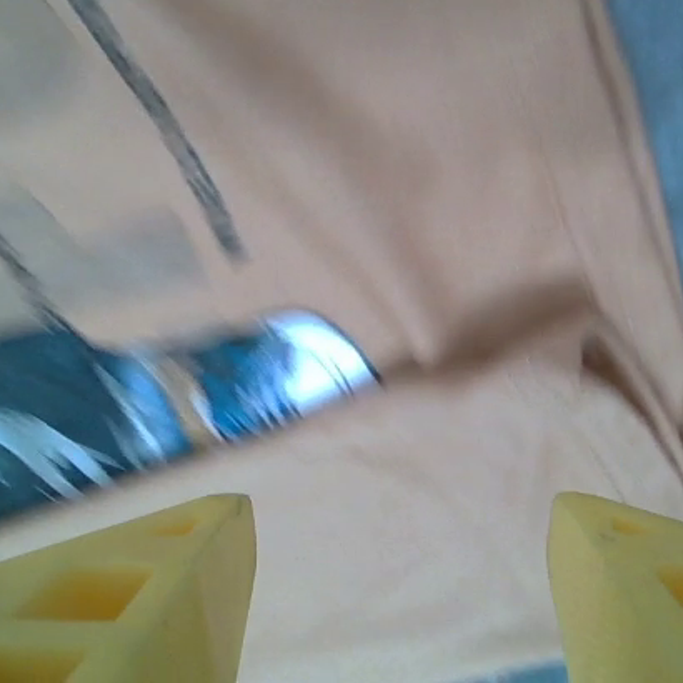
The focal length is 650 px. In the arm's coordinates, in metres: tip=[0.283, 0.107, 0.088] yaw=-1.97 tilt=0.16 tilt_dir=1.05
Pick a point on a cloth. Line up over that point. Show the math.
Cloth: at (362, 84)
Where the gripper would land: (450, 294)
Error right in the picture ~ -0.020 m
Error up in the picture ~ 0.050 m
Picture right, in the arm's axes = (cos(yaw), sin(yaw)) = (cos(-1.97), sin(-1.97)) = (-0.389, -0.921)
Picture up, in the arm's axes = (-sin(yaw), cos(yaw)) = (0.921, -0.389)
Move = error right * picture right + error up * picture up = -0.020 * (-0.389, -0.921) + 0.050 * (0.921, -0.389) = (0.054, -0.001) m
New position = tip + move = (0.283, 0.107) + (0.054, -0.001) = (0.337, 0.106) m
Distance to move = sqrt(0.054**2 + (-0.001)**2) = 0.054 m
Lined up before the move (within 0.02 m)? 0.054 >= 0.02, so no
